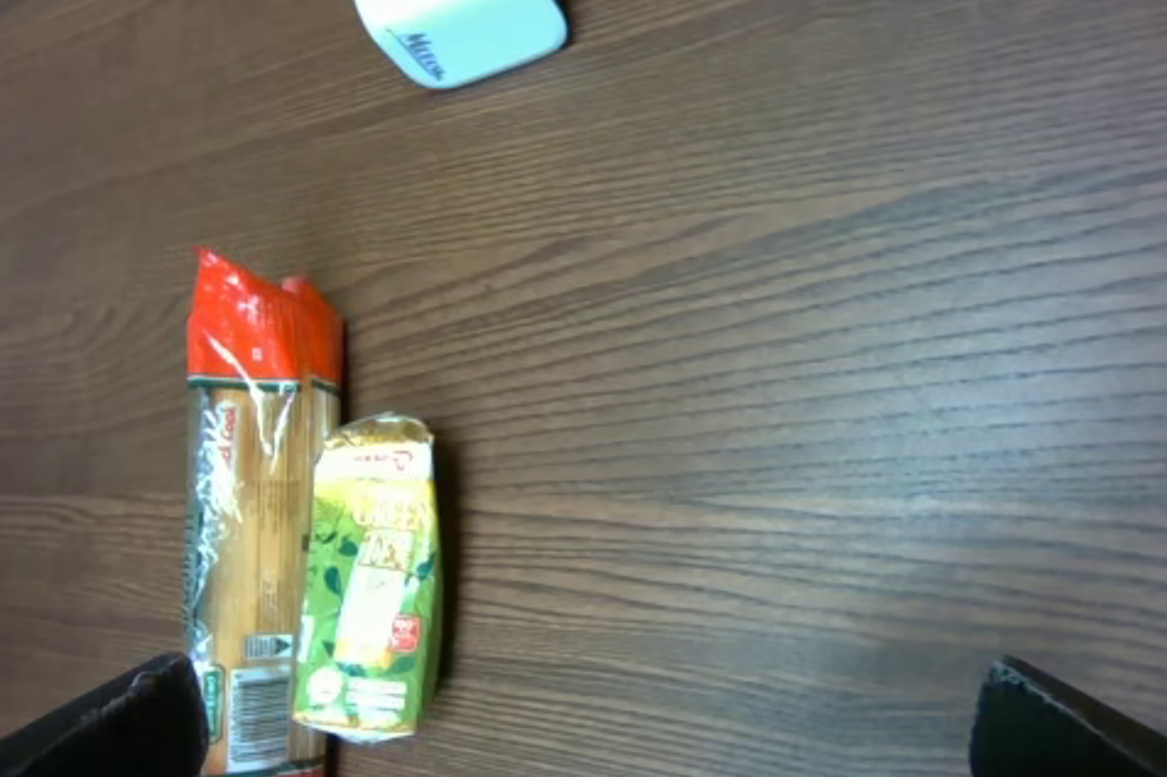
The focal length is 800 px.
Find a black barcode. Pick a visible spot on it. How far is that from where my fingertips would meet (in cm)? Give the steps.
Where the fingertips would meet: at (581, 700), depth ≈ 9.5 cm
Black barcode: at (261, 689), depth ≈ 35.5 cm
Forward = object depth - fingertip depth = 35.5 - 9.5 = 26.0 cm
Right of the fingertips ≈ -14.4 cm
Down from the fingertips ≈ 9.2 cm
Straight-line distance = sqrt(forward^2 + right^2 + down^2) = sqrt(26.0^2 + (-14.4)^2 + 9.2^2) = 31.1 cm
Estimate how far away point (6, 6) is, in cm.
61.4
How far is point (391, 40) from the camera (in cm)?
37.7
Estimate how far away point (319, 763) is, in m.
0.373
